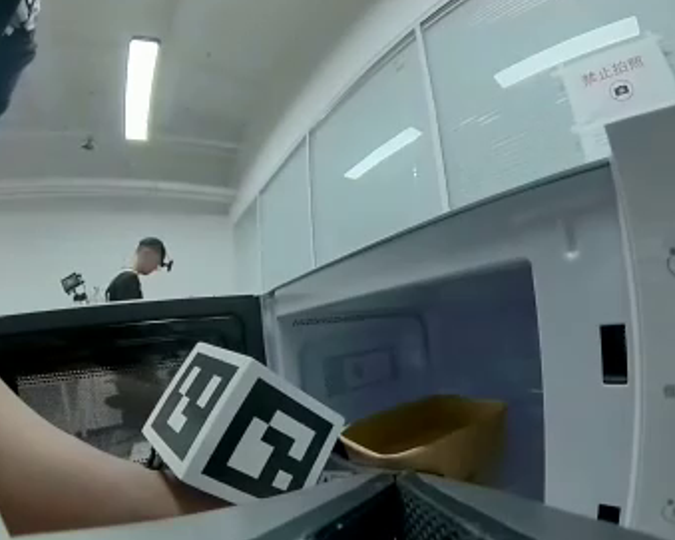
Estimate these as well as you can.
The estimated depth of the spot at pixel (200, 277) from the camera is 357.3 centimetres.
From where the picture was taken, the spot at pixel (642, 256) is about 5.7 centimetres away.
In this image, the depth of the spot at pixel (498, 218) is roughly 12.2 centimetres.
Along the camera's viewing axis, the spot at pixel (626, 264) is 7.5 centimetres out.
